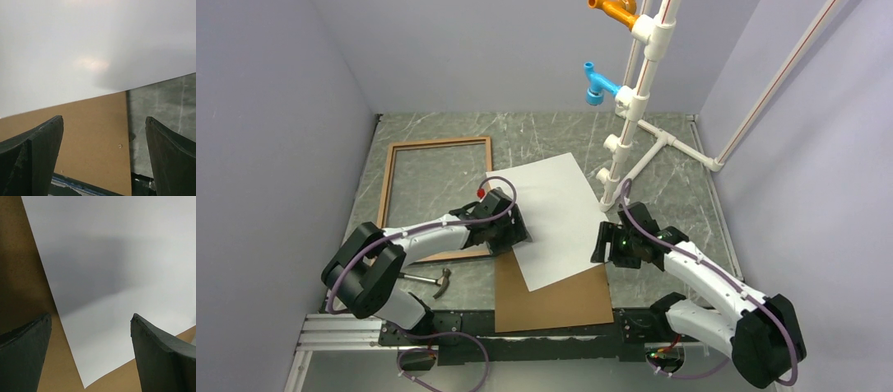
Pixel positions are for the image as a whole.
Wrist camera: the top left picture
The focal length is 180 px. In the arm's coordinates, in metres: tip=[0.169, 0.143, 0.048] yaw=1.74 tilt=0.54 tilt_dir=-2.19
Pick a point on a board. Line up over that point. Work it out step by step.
Board: at (102, 123)
Where the gripper would land: (119, 99)
Offset right in the picture ~ -0.020 m
Offset up in the picture ~ -0.035 m
Picture right, in the arm's axes = (cos(yaw), sin(yaw)) = (cos(1.74), sin(1.74)) = (-0.168, 0.986)
Picture up, in the arm's axes = (-sin(yaw), cos(yaw)) = (-0.986, -0.168)
Move = offset right * picture right + offset up * picture up = -0.020 * (-0.168, 0.986) + (-0.035) * (-0.986, -0.168) = (0.038, -0.014) m
Target = tip + move = (0.169, 0.143) + (0.038, -0.014) = (0.207, 0.129) m
Length of the move = sqrt(0.038**2 + (-0.014)**2) = 0.040 m
Already lined up (within 0.02 m)? 0.040 >= 0.02, so no
